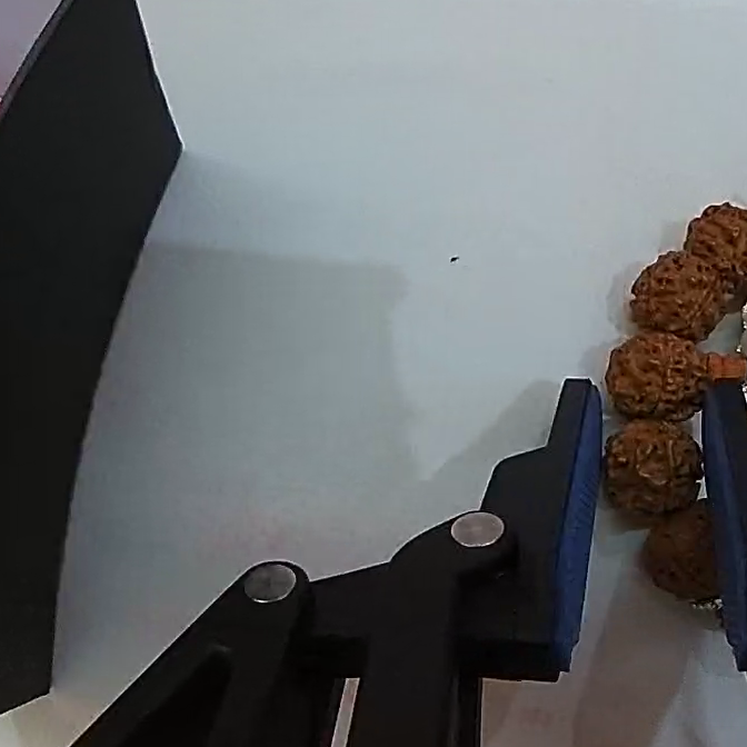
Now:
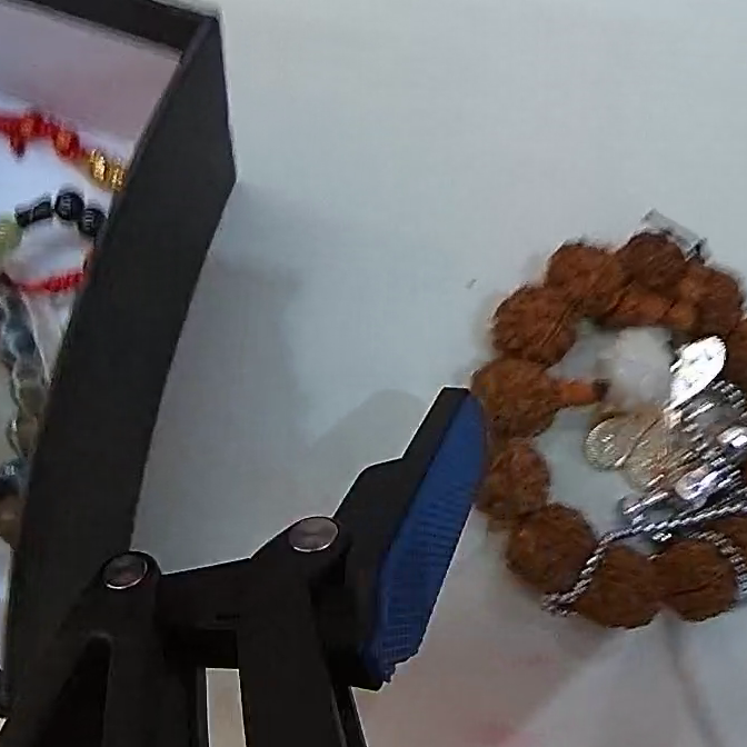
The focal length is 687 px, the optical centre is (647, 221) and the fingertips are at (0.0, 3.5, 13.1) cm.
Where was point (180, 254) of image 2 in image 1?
[102, 219]
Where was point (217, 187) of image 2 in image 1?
[148, 149]
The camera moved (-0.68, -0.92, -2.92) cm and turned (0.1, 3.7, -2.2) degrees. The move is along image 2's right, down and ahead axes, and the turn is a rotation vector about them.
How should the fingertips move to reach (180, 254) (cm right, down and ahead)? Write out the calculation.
In image 1: (102, 219)
Lens distortion: too large to triangulate
Estimated depth: about 11.1 cm
Right of the camera: about -9.1 cm
Down from the camera: about 0.6 cm
From the fingertips = (right, down, depth) - fingertips = (-9.1, 0.6, 11.1) - (0.0, 3.5, 13.1) = (-9.1, -2.9, -2.0) cm
Between the fingers? no
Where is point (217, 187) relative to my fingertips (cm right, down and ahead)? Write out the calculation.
In image 1: (148, 149)
Lens distortion: too large to triangulate
Estimated depth: about 12.7 cm
Right of the camera: about -9.3 cm
Down from the camera: about -0.7 cm
From the fingertips = (right, down, depth) - fingertips = (-9.3, -0.7, 12.7) - (0.0, 3.5, 13.1) = (-9.3, -4.2, -0.4) cm
Between the fingers? no
